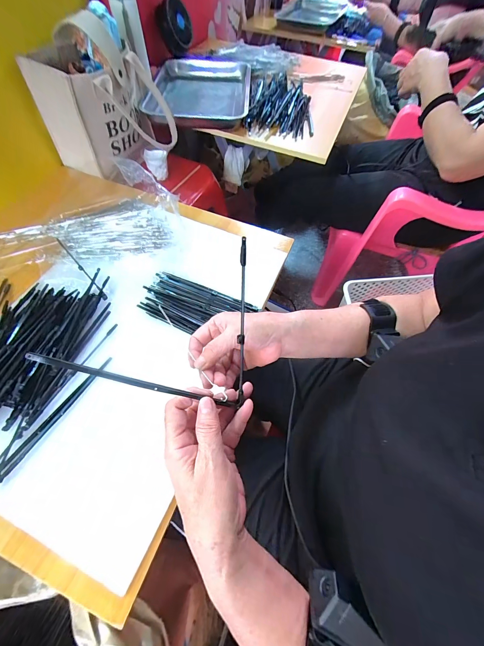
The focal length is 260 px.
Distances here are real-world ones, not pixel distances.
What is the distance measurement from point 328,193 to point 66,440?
887mm

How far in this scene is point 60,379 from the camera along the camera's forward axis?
1.257ft

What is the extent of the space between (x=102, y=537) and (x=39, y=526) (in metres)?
0.074

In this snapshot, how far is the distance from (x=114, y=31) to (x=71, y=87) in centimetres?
15.6

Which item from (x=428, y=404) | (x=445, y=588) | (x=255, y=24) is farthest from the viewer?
(x=255, y=24)

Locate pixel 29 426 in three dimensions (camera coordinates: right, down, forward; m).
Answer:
(-0.288, 0.140, 0.355)

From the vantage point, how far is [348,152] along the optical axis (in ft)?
2.650

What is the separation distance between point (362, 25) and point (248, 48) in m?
0.496

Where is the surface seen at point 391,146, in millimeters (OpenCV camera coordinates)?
(453, -533, 795)

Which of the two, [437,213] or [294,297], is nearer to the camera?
[437,213]

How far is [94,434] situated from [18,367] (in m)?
0.142

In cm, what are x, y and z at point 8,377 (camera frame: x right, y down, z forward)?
(-32.4, 7.6, 36.4)

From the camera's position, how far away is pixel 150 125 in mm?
643

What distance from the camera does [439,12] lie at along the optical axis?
805mm

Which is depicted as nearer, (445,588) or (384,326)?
(445,588)

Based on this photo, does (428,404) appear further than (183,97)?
No

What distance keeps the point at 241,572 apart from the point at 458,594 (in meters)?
0.141

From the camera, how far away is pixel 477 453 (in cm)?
15.7

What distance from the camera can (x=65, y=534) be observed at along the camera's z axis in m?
0.307

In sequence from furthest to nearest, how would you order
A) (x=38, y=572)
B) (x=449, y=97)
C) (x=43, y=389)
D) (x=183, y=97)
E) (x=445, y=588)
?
(x=183, y=97), (x=449, y=97), (x=43, y=389), (x=38, y=572), (x=445, y=588)

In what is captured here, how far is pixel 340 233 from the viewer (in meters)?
0.842

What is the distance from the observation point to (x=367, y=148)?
80.4cm

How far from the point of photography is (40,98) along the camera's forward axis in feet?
1.747
